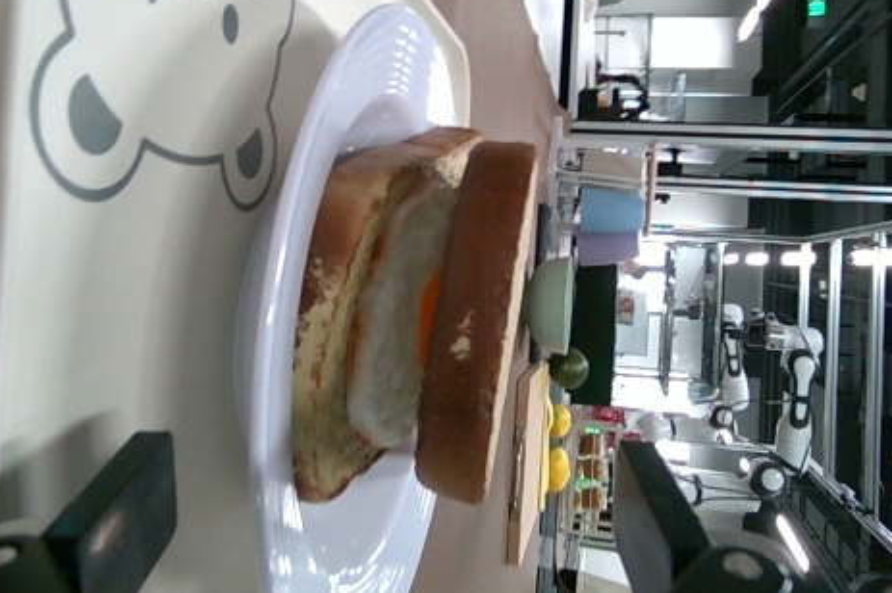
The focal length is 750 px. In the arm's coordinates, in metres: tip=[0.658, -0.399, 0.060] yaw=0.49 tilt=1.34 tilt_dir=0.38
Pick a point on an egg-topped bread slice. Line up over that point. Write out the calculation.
Egg-topped bread slice: at (384, 324)
Spot straight below the gripper: (277, 465)
Gap right in the image ~ 0.039 m
Gap up in the image ~ 0.021 m
Image right, in the arm's axes = (cos(yaw), sin(yaw)) = (cos(0.49), sin(0.49)) = (0.882, 0.471)
Image up, in the arm's axes = (-sin(yaw), cos(yaw)) = (-0.471, 0.882)
Move = gap right * image right + gap up * image up = 0.039 * (0.882, 0.471) + 0.021 * (-0.471, 0.882) = (0.025, 0.037) m
Goal = tip + move = (0.658, -0.399) + (0.025, 0.037) = (0.683, -0.362) m
Distance to move = sqrt(0.025**2 + 0.037**2) = 0.045 m
Already lined up (within 0.02 m)? 0.045 >= 0.02, so no
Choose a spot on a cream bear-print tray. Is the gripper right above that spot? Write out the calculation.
Cream bear-print tray: at (76, 303)
Spot straight below the gripper: (277, 465)
Gap right in the image ~ -0.019 m
Gap up in the image ~ 0.044 m
Image right, in the arm's axes = (cos(yaw), sin(yaw)) = (cos(0.49), sin(0.49)) = (0.882, 0.471)
Image up, in the arm's axes = (-sin(yaw), cos(yaw)) = (-0.471, 0.882)
Move = gap right * image right + gap up * image up = -0.019 * (0.882, 0.471) + 0.044 * (-0.471, 0.882) = (-0.037, 0.030) m
Goal = tip + move = (0.658, -0.399) + (-0.037, 0.030) = (0.621, -0.369) m
Distance to move = sqrt((-0.037)**2 + 0.030**2) = 0.048 m
Lined up (within 0.02 m)? 0.048 >= 0.02, so no
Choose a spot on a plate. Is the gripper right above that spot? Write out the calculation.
Plate: at (334, 574)
Spot straight below the gripper: (277, 465)
Gap right in the image ~ 0.051 m
Gap up in the image ~ -0.069 m
Image right, in the arm's axes = (cos(yaw), sin(yaw)) = (cos(0.49), sin(0.49)) = (0.882, 0.471)
Image up, in the arm's axes = (-sin(yaw), cos(yaw)) = (-0.471, 0.882)
Move = gap right * image right + gap up * image up = 0.051 * (0.882, 0.471) + (-0.069) * (-0.471, 0.882) = (0.077, -0.037) m
Goal = tip + move = (0.658, -0.399) + (0.077, -0.037) = (0.735, -0.436) m
Distance to move = sqrt(0.077**2 + (-0.037)**2) = 0.085 m
Lined up (within 0.02 m)? 0.085 >= 0.02, so no
